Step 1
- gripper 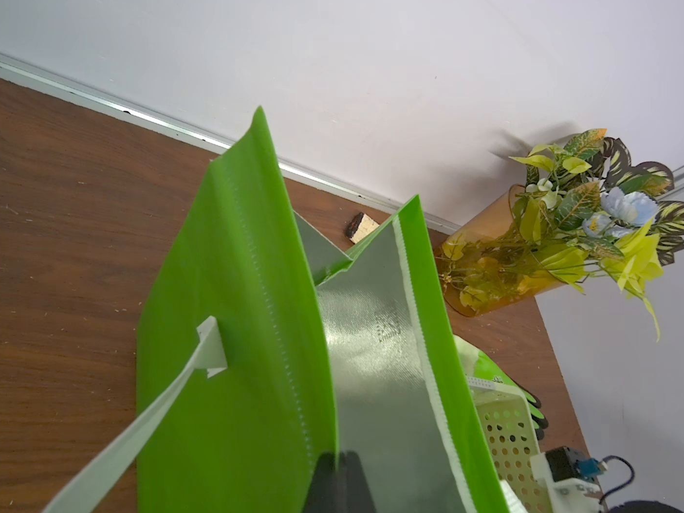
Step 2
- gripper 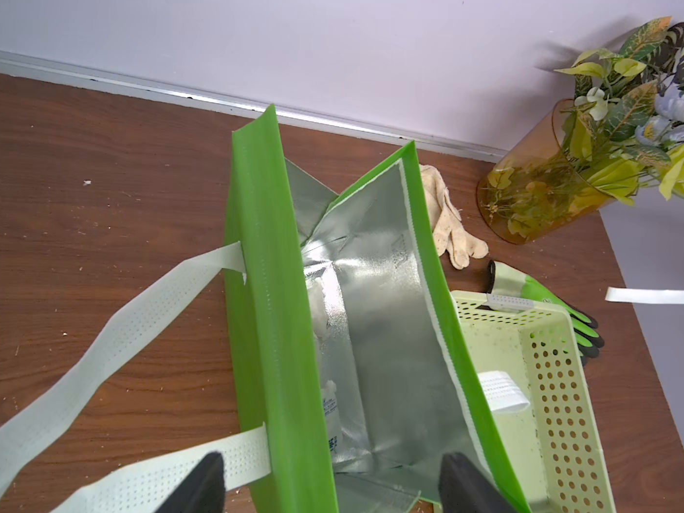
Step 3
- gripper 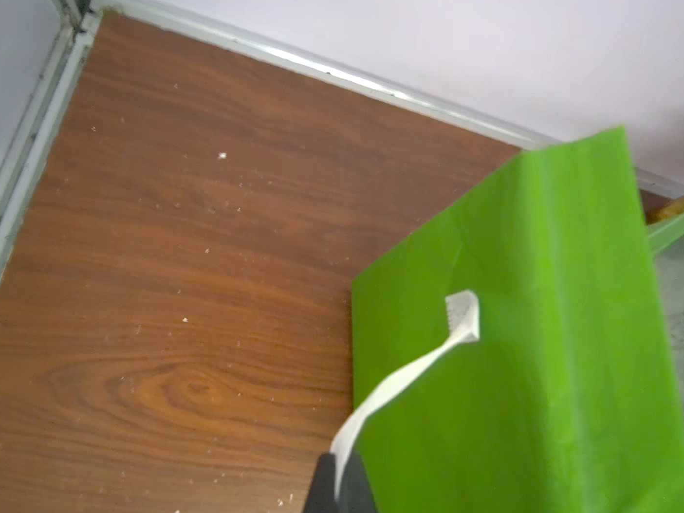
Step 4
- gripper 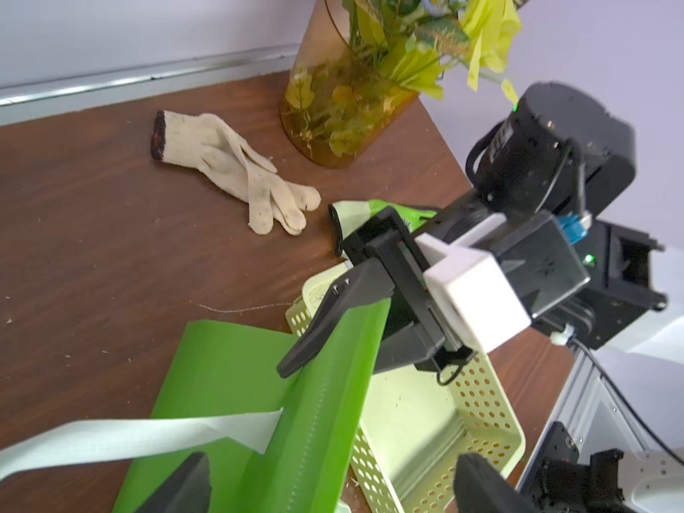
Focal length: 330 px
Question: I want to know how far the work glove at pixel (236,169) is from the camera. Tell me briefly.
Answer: Looks like 41.1 cm.

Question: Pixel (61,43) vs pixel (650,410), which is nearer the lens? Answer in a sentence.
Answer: It's pixel (61,43).

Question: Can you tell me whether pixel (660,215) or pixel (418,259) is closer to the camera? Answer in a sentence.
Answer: Pixel (418,259) is closest.

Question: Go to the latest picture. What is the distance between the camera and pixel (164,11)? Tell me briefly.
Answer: Looks like 36.9 cm.

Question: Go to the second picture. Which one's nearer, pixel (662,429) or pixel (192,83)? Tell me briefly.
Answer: Pixel (192,83), by the look of it.

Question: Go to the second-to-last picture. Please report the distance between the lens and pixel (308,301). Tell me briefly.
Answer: 35.5 cm from the camera.

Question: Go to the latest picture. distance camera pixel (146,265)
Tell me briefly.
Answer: Looks like 33.7 cm.

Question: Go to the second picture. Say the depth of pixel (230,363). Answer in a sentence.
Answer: I'd say 38.0 cm.

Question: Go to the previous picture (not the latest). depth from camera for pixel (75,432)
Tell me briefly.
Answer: Looks like 26.4 cm.

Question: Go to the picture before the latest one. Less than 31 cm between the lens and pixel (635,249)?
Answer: Yes

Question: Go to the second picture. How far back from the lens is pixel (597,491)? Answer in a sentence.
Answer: It's roughly 40.8 cm from the lens.

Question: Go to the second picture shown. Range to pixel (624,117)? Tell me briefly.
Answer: 44.7 cm, roughly.

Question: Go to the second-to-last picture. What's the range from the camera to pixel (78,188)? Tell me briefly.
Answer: Maybe 32.1 cm.

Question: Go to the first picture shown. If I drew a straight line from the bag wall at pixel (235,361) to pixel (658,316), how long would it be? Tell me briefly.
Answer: Around 82.3 cm.

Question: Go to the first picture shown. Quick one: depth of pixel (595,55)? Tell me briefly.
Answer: 44.5 cm from the camera.

